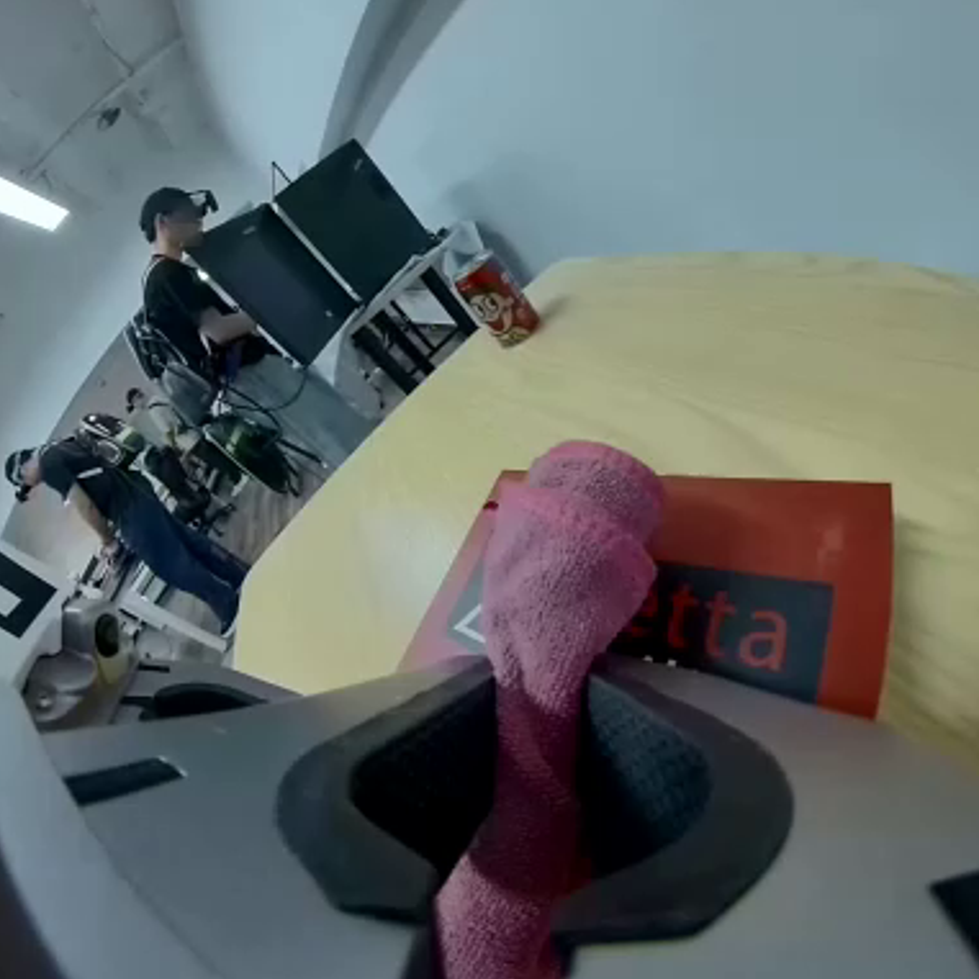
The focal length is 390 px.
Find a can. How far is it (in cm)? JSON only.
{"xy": [484, 283], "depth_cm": 34.2}
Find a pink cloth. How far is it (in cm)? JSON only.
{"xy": [569, 571], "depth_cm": 9.4}
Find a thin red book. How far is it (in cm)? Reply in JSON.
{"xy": [769, 592], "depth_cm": 9.9}
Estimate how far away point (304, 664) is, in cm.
24.8
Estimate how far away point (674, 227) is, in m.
0.918
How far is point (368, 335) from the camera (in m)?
1.525
